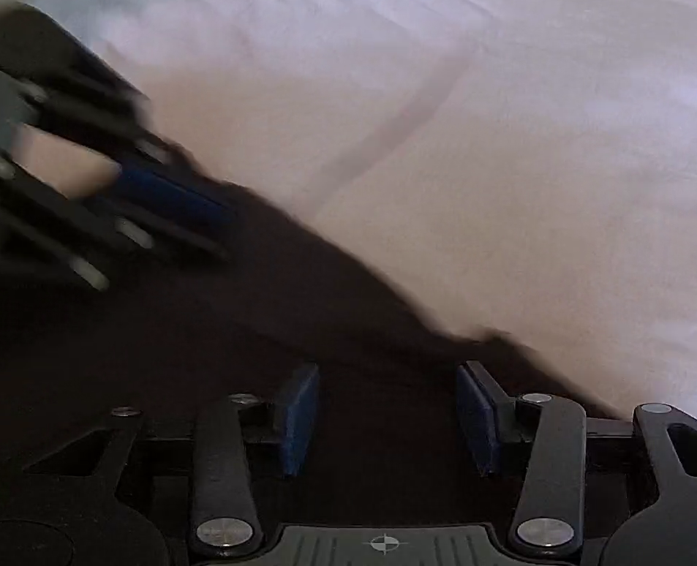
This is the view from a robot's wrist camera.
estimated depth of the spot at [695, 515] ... 5 centimeters
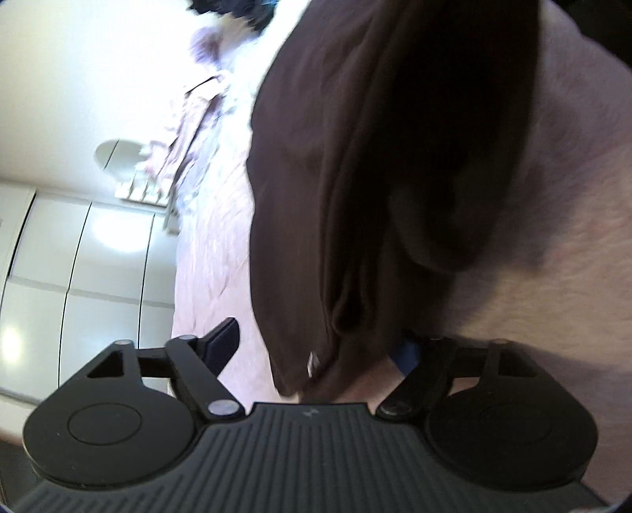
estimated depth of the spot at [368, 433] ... 5 centimeters
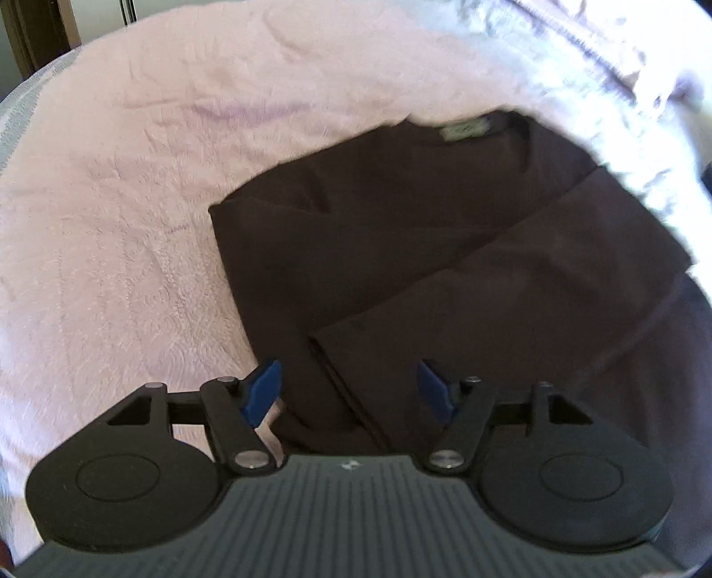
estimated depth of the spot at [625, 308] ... 21 centimeters
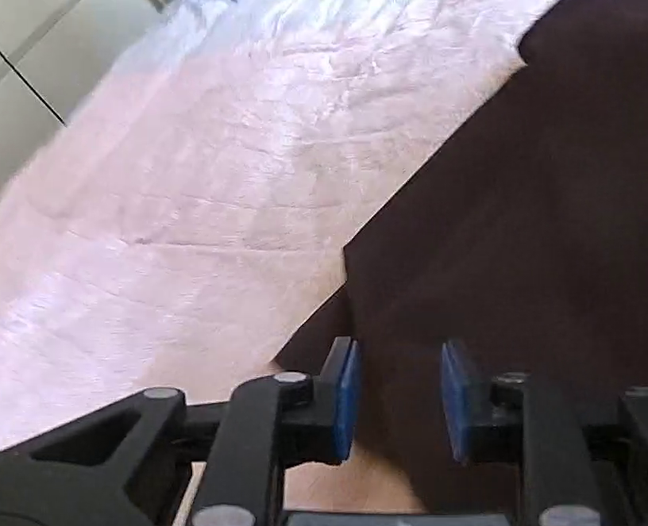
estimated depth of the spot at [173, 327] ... 45 centimeters
